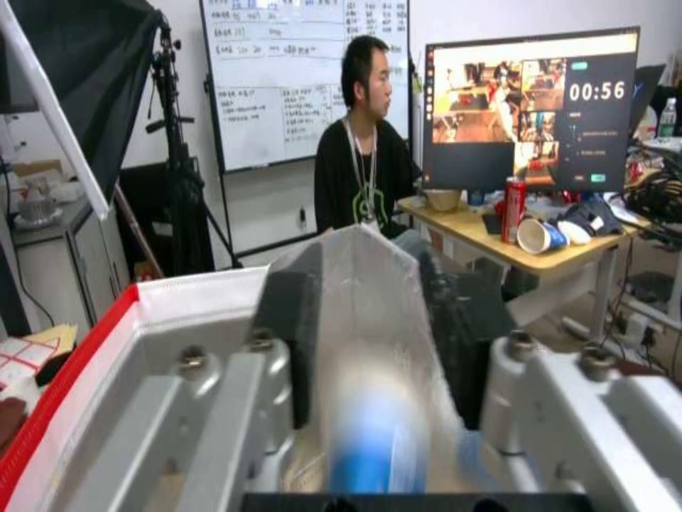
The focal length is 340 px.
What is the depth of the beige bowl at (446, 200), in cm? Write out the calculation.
Physical span ≈ 12.7 cm
Edge pixels: (427, 200), (459, 201)
Span in pixels = √((459 − 427)² + (201 − 200)²) = 32 px
Depth = focal length × physical span ÷ span in pixels = 340 × 12.7 ÷ 32 = 134.9 cm
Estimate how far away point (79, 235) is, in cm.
149.2
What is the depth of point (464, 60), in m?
1.087
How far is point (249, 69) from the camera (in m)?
2.123
